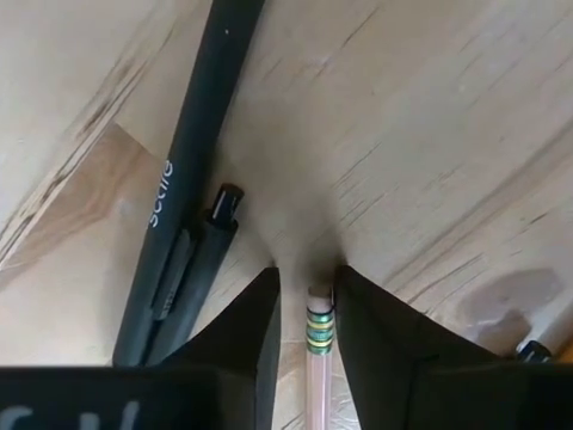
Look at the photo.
Between the point at (554, 385) and the point at (62, 41), the one that lies farther from the camera is the point at (62, 41).
Of the two, the point at (198, 72) and the point at (295, 268), the farther is the point at (295, 268).
Measured from the camera, the point at (215, 147) is 0.092 m away.
The camera is separated from the point at (85, 277) by 0.112 m.
The camera is separated from the point at (204, 25) by 0.081 m.
Measured in 3D, the distance from the point at (198, 72) to the point at (295, 268) is 0.055 m.
